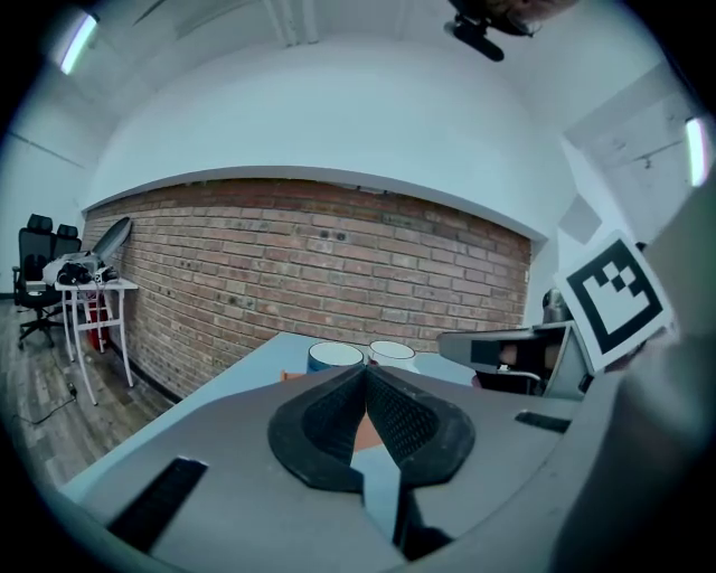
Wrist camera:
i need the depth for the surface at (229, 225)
About 0.663 m
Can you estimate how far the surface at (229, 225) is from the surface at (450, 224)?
About 1.036 m
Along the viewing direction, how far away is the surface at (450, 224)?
About 0.706 m
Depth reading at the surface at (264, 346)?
About 0.504 m
